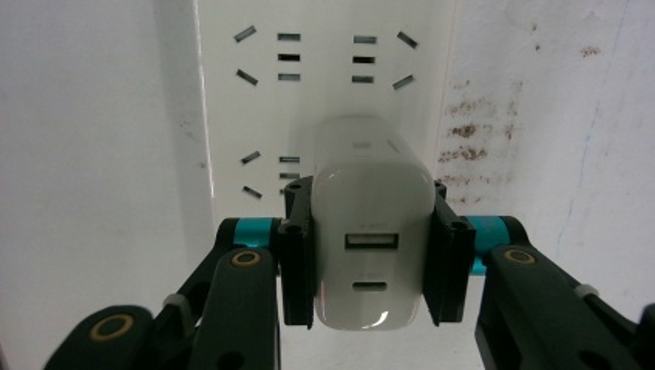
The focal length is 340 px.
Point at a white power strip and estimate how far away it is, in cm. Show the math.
Location: (312, 60)
Endpoints: (207, 110), (441, 110)
Size in pixels = 441 − 207 = 234 px
True size ≈ 8.2 cm
Distance = focal length × true size ÷ size in pixels = 340 × 8.2 ÷ 234 = 11.9 cm
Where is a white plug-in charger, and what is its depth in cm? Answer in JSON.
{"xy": [374, 185], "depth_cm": 7.8}
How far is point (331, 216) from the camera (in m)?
0.081
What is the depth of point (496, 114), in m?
0.149
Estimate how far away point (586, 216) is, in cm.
16.8
